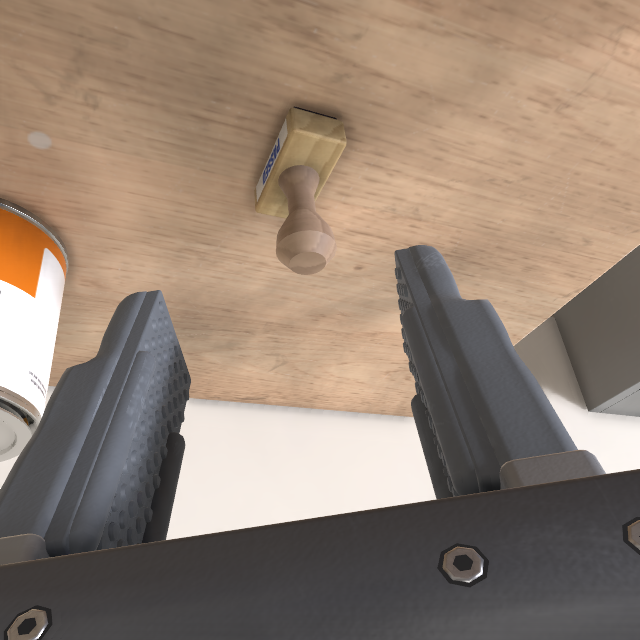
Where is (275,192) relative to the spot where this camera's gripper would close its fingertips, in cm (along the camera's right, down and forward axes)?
(-1.6, -6.9, 17.8)

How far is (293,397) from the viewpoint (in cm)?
59.5

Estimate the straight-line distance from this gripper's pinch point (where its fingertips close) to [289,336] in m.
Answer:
0.346

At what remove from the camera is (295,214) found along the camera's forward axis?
299 mm

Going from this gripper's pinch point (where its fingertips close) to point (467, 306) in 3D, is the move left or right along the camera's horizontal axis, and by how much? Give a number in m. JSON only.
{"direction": "right", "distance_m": 0.036}

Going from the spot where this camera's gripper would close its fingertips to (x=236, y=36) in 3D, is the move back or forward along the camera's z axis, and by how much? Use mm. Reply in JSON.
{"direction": "forward", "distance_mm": 123}

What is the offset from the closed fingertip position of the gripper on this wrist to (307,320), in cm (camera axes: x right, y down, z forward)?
(-0.2, 0.1, 32.8)

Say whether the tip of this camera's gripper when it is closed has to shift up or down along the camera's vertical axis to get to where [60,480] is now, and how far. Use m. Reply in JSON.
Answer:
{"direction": "down", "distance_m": 0.025}

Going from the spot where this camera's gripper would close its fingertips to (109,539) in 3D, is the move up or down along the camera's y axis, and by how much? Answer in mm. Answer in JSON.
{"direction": "down", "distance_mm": 35}

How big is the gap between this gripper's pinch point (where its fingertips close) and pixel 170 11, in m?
0.182

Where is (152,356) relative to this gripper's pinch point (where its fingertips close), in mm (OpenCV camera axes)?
(-26, 8, -29)

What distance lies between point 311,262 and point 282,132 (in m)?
0.072

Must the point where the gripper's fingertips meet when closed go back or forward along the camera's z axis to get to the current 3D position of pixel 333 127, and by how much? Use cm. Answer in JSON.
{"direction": "forward", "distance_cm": 15.7}

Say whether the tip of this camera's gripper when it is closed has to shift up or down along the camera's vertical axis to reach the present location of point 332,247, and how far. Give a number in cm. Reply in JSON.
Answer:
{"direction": "up", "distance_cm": 3.5}

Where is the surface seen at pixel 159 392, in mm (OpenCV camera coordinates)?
(-34, 16, 131)

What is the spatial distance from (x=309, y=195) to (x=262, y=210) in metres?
0.040

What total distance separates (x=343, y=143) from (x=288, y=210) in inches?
1.71

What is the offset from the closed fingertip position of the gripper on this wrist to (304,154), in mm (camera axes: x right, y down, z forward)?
(0, -84, 158)

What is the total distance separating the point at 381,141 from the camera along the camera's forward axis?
0.336 m

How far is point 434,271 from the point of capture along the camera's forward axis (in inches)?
5.15
